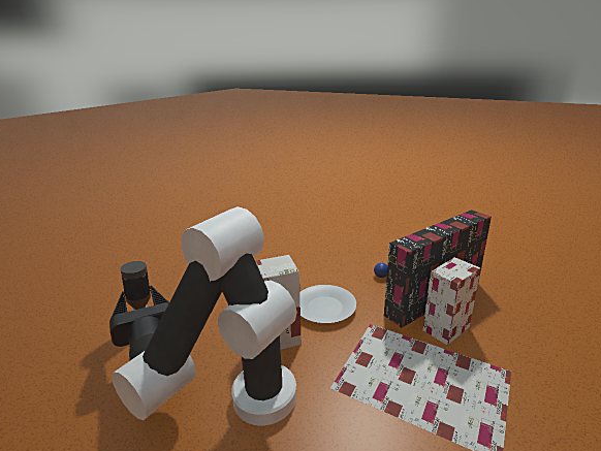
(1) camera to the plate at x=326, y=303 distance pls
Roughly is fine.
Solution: Roughly 0.96 m from the viewpoint.
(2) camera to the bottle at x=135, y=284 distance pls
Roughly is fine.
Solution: Roughly 0.84 m from the viewpoint.
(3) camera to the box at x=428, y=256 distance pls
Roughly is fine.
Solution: Roughly 0.84 m from the viewpoint.
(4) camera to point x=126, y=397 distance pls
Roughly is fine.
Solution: Roughly 0.62 m from the viewpoint.
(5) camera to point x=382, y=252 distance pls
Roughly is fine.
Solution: Roughly 1.20 m from the viewpoint.
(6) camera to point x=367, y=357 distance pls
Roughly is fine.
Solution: Roughly 0.80 m from the viewpoint.
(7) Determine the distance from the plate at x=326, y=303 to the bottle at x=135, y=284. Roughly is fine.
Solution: Just about 0.45 m.
